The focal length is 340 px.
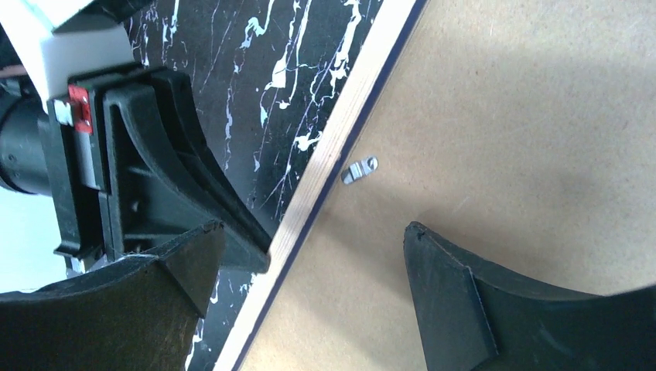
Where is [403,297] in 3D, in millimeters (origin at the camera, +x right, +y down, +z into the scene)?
(36, 52, 162)

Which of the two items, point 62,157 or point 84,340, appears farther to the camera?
point 62,157

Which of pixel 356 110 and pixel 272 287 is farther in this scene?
pixel 272 287

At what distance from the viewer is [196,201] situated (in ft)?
0.565

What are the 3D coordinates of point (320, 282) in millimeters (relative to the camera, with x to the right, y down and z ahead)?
(-5, 55, 196)

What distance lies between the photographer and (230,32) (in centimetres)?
24.0

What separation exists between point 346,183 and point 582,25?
4.53 inches

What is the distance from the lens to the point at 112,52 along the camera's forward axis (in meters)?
0.157

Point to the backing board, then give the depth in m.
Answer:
(503, 116), 0.131 m

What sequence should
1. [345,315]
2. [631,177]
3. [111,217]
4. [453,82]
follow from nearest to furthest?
[631,177] < [453,82] < [111,217] < [345,315]

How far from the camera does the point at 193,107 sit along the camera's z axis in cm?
18.9

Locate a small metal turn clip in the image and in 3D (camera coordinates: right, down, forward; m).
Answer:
(358, 171), at (0.015, -0.009, 0.173)

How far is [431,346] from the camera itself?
11.1cm

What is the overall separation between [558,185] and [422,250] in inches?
2.25

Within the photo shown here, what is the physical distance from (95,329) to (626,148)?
16.0 cm

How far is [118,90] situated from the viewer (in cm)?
14.4

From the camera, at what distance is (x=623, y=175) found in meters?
0.113

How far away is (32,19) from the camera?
12.6 cm
